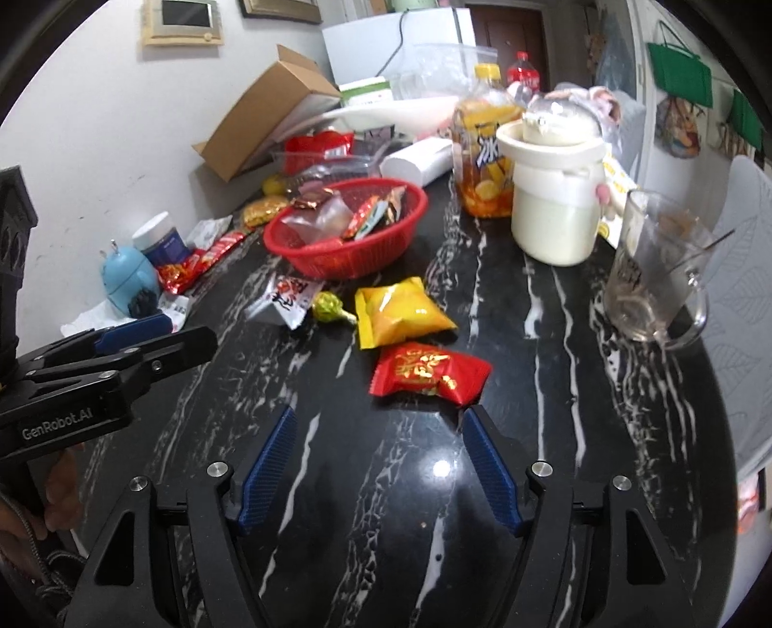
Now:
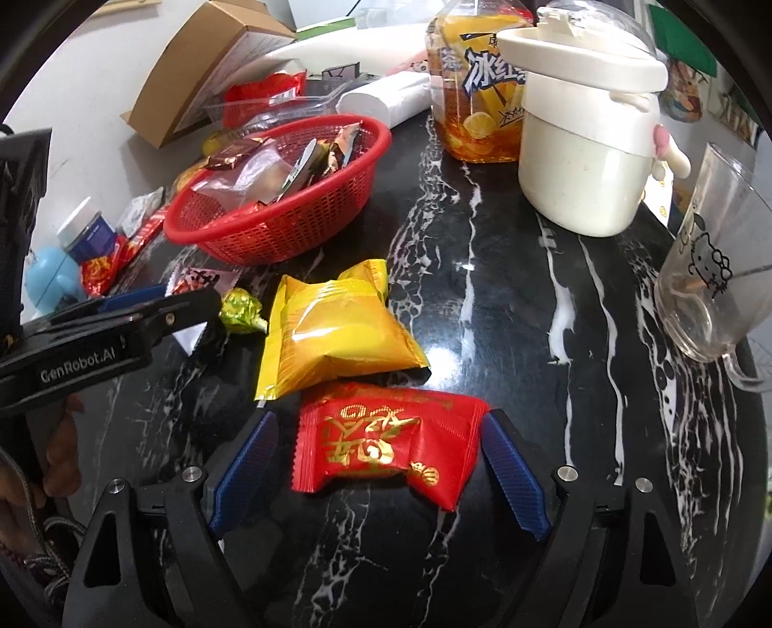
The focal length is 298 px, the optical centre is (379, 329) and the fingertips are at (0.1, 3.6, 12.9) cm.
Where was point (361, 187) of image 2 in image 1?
[408, 234]
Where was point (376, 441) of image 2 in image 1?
[425, 365]
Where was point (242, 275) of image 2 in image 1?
[324, 285]
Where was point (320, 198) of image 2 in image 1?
[385, 239]
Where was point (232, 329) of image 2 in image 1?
[321, 317]
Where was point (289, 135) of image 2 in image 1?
[350, 189]
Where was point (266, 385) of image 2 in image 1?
[367, 341]
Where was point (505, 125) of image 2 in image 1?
[505, 189]
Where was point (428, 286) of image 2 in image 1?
[450, 296]
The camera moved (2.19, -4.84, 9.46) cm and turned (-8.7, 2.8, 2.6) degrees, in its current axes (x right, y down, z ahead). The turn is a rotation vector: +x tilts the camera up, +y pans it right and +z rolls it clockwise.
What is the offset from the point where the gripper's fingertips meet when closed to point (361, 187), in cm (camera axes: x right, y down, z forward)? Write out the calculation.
In image 1: (408, 234)
Lens distortion: too large to triangulate
Depth by eye ≈ 17.4 cm
Right of the camera ≈ -1.2 cm
Down from the camera ≈ -9.1 cm
From the fingertips = (right, down, depth) − fingertips = (-1.2, -9.1, 17.4) − (0.1, 3.6, 12.9) = (-1.3, -12.7, 4.5) cm
Between the fingers? no
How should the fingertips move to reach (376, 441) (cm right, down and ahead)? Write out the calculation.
In image 1: (425, 365)
Lens distortion: small
Without the rotation = (425, 365) rotated by (8.7, -2.8, -2.6) degrees = (410, 318)
Parallax in y = 318 − 441 = -123 px
Pixels from centre = 318 − 329 = -11 px
Depth = (focal length × move down − pixels from centre × move ahead) ÷ parallax = (298 × (-4.84) − (-11) × 9.46) ÷ (-123) = (-1442.32 − (-104.06)) ÷ (-123) = -1338.26 ÷ (-123) = 10.9 cm
Right of the camera ≈ -0.1 cm
Down from the camera ≈ 4.3 cm
From the fingertips = (right, down, depth) − fingertips = (-0.1, 4.3, 10.9) − (0.1, 3.6, 12.9) = (-0.2, 0.7, -2.0) cm
Between the fingers? yes
